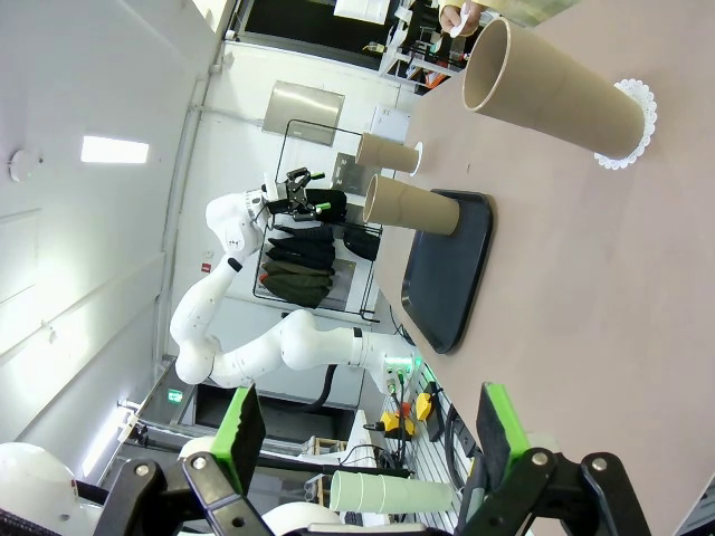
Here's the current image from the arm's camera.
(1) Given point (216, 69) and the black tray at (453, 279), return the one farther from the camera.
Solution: Point (216, 69).
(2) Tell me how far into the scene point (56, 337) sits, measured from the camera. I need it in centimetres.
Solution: ~219.5 cm.
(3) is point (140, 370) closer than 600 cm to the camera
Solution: Yes.
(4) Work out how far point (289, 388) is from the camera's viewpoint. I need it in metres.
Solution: ~4.622 m.
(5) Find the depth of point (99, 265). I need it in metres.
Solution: ~2.700 m.
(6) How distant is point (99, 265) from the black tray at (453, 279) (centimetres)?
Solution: ~298.4 cm.
